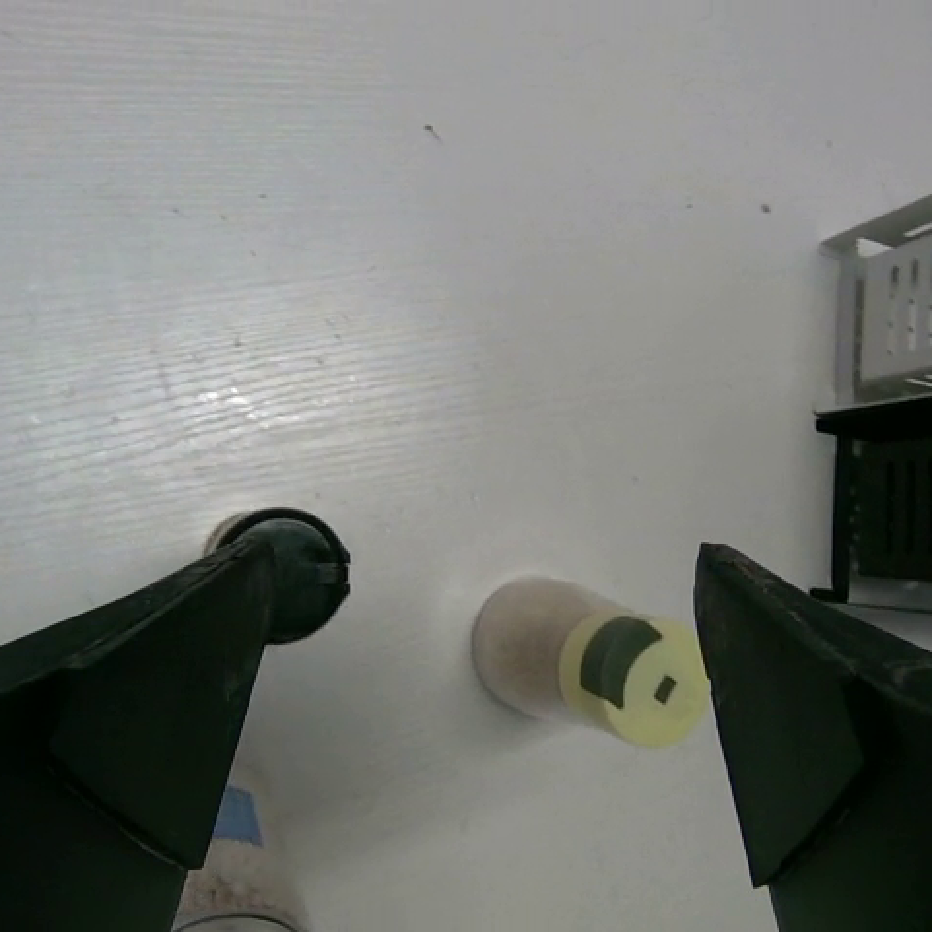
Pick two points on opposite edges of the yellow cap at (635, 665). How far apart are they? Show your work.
Physical size ≈ 4.3 cm
Endpoints: (624, 739), (643, 618)
Apparent size = √((643 - 624)² + (739 - 618)²) = 122 px
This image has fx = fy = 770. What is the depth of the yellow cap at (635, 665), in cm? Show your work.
Distance from the camera = focal length · physical size / apparent size = 770 · 4.3 / 122 = 27.1 cm
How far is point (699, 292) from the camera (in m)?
0.43
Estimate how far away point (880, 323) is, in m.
0.43
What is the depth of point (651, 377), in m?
0.41
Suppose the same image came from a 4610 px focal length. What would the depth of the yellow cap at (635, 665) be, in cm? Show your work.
Distance from the camera = focal length · physical size / apparent size = 4610 · 4.3 / 122 = 162.5 cm
